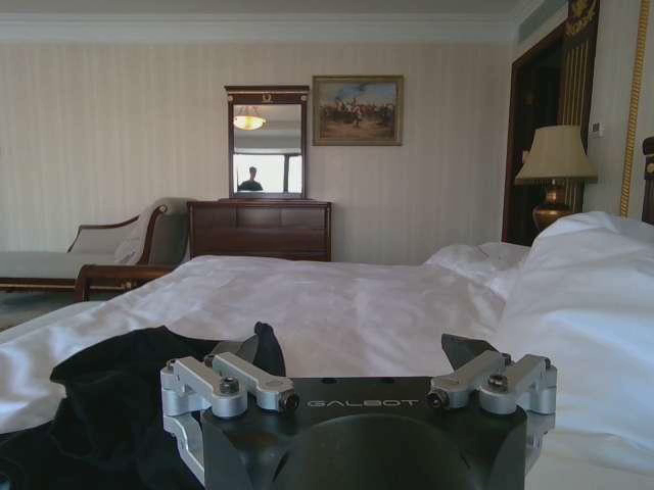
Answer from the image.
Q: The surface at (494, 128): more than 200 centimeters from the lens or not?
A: Yep.
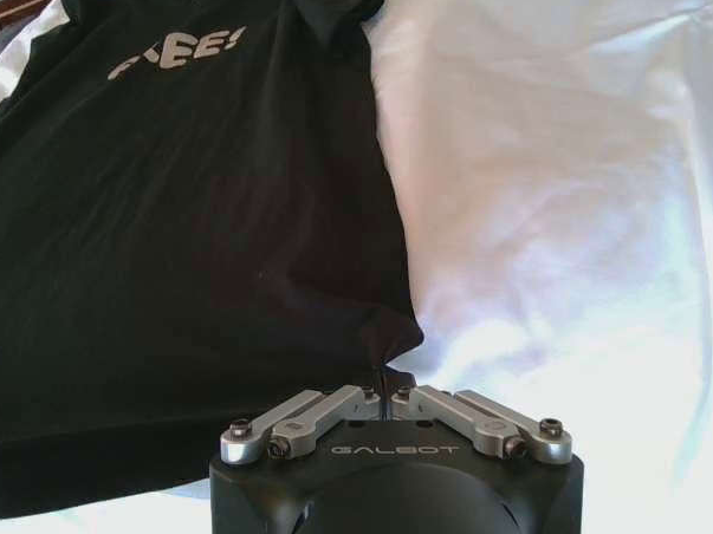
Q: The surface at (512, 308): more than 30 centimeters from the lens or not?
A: Nope.
